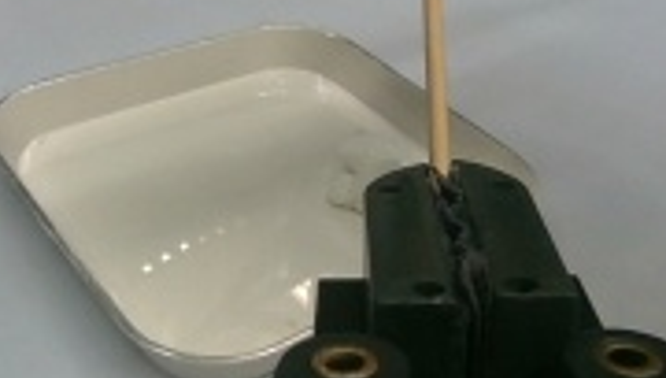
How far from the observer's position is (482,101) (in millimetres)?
348

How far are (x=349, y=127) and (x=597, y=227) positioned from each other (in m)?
0.102

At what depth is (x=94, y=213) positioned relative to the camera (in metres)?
0.268

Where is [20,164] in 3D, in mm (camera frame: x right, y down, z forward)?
(-108, -8, 282)

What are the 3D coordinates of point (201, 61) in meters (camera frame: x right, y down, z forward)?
(-0.053, -0.052, 0.330)

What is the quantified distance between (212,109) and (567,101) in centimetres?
15.6

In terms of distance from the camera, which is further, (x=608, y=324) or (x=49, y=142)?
(x=49, y=142)

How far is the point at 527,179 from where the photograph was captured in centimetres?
28.3

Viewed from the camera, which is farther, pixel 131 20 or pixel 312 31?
pixel 131 20

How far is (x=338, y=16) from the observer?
1.318 feet

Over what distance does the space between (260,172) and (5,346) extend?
4.19 inches

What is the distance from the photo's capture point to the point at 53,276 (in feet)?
0.810

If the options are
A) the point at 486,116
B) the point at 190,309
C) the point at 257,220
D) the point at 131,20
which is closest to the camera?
the point at 190,309

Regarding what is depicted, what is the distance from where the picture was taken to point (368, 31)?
0.390m

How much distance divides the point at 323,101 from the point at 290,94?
0.047ft

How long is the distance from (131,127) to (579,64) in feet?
0.698

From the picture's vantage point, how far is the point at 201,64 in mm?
330

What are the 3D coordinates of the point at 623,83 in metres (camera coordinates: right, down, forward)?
(0.137, -0.050, 0.374)

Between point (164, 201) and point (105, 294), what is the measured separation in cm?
6.2

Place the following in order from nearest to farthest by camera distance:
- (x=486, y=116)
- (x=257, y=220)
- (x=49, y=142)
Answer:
(x=257, y=220)
(x=49, y=142)
(x=486, y=116)

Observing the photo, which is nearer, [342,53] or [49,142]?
[49,142]

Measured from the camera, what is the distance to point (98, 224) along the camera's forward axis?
264 mm

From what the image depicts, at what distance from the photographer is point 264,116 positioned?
322 millimetres
